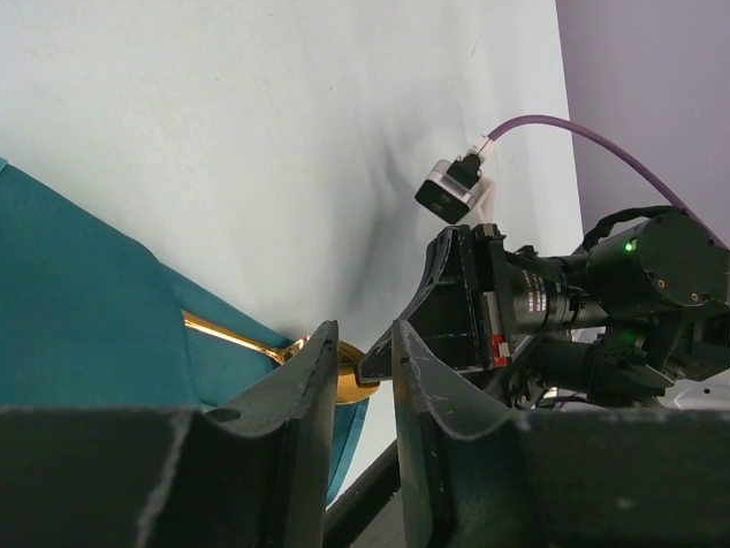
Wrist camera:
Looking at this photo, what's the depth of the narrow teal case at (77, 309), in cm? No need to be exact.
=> It's roughly 20 cm from the lens.
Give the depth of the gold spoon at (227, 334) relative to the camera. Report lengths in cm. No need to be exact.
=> Roughly 26 cm from the viewpoint.
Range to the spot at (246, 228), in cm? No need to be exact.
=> Looks like 28 cm.
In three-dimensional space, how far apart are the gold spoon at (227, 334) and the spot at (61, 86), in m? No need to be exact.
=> The distance is about 0.15 m.
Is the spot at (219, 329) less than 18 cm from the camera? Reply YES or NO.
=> NO
